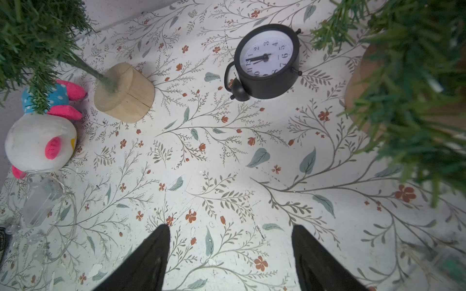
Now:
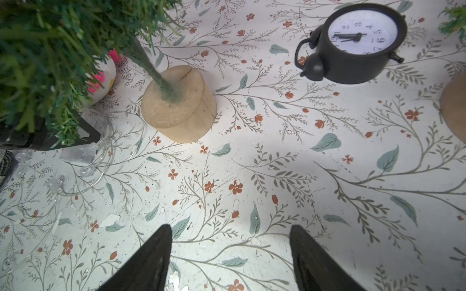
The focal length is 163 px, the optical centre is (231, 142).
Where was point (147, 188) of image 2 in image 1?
[120, 234]
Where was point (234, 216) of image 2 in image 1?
[192, 243]
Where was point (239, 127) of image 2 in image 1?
[187, 159]
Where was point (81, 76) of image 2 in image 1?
moved
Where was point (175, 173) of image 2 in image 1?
[141, 214]
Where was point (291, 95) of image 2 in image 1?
[226, 119]
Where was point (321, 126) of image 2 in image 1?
[252, 143]
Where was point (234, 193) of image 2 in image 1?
[190, 221]
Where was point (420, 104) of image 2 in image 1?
[329, 104]
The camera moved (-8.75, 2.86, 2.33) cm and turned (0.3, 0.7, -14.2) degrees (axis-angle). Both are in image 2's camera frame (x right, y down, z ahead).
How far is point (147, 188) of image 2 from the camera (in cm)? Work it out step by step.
In image 1: (120, 234)
Lens distortion: small, but non-square pixels can throw off triangulation
Depth: about 23.4 cm
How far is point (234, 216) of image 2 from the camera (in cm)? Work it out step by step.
In image 1: (192, 243)
Lens distortion: small, but non-square pixels can throw off triangulation
Depth: about 19.4 cm
